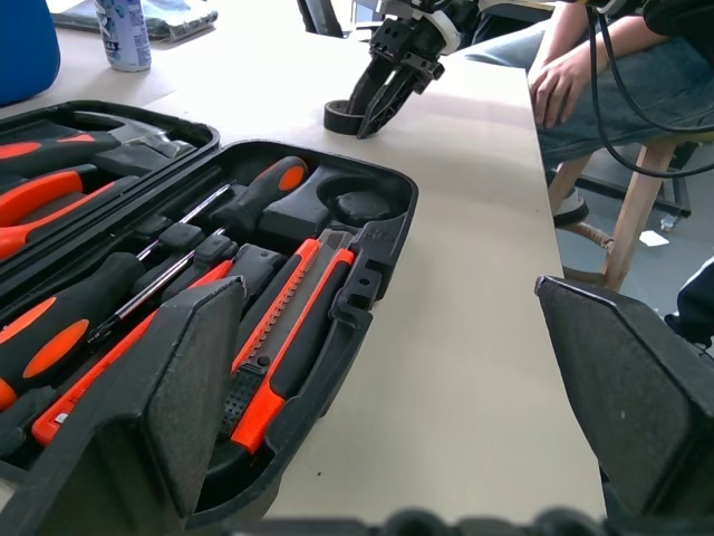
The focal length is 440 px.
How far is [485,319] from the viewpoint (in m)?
0.237

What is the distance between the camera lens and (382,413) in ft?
0.616

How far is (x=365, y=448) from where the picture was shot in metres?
0.174

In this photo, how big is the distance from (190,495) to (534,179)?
1.249 feet

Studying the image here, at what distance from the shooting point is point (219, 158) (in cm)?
29.7

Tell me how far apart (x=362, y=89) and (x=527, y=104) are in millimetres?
311

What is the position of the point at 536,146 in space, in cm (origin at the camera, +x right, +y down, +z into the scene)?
(18.1, -12.3, 44.2)

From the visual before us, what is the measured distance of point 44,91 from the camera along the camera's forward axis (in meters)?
0.392

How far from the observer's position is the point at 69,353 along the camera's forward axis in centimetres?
17.4

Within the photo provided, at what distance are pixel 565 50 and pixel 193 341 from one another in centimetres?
86.2

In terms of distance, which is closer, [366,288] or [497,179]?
[366,288]

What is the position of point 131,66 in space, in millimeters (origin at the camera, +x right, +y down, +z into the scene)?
(-257, -230, 496)

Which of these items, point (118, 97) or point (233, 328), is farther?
point (118, 97)

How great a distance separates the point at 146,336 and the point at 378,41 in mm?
368

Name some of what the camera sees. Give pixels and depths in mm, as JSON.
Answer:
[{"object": "round hollow", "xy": [364, 204], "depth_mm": 283}]

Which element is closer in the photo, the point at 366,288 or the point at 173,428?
the point at 173,428

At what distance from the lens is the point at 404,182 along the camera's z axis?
0.943 feet

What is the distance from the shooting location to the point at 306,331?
189mm
